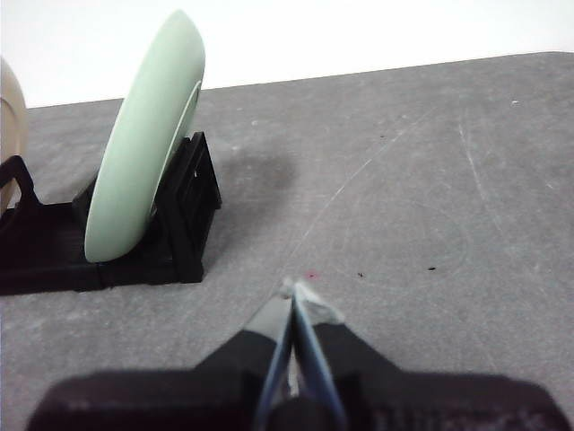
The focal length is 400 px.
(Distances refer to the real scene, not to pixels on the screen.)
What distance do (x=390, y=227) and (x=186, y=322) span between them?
18.1cm

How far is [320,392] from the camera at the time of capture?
8.4 cm

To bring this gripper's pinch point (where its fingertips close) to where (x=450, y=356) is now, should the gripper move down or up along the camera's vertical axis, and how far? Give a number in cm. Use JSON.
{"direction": "down", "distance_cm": 5.7}

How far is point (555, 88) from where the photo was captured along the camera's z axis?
554 mm

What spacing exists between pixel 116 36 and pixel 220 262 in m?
0.562

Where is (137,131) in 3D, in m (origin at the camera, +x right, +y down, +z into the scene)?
(-0.087, -0.046, 0.226)

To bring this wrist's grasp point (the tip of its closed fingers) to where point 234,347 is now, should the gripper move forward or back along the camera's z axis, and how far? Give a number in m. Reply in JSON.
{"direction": "back", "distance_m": 0.047}

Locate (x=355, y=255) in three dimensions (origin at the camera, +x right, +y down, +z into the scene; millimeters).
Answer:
(49, 33, 320)

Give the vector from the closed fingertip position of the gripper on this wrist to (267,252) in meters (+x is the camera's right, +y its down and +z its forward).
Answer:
(-0.022, 0.006, 0.202)

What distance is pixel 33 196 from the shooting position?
0.398 metres

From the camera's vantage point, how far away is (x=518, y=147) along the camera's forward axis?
43.2cm

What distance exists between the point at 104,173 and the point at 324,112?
41.1 centimetres

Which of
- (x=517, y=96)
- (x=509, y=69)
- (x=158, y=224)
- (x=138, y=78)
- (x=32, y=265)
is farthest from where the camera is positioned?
(x=509, y=69)

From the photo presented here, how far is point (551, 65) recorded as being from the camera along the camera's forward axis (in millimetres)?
634

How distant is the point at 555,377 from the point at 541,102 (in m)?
0.417

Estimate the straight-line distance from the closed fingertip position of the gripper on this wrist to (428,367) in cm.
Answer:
14.0

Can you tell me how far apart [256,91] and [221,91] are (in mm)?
69

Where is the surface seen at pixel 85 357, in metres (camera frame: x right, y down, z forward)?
(-0.137, 0.094, 0.267)

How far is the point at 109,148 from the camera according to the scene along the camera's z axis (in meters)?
0.218

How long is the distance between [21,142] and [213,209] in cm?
18.6

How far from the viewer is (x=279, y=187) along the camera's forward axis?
1.386ft

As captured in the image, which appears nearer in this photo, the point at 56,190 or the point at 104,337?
the point at 104,337

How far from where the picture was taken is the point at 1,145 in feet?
1.145

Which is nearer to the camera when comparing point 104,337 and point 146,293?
point 104,337

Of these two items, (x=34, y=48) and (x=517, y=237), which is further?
(x=34, y=48)

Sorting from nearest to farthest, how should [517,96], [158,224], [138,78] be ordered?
1. [138,78]
2. [158,224]
3. [517,96]

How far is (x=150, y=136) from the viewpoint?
0.233m
